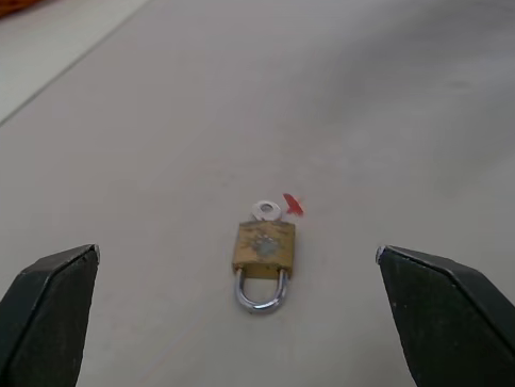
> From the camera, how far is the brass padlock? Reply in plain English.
The picture puts the brass padlock at a depth of 0.171 m.
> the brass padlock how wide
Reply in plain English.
The real-world width of the brass padlock is close to 0.024 m.
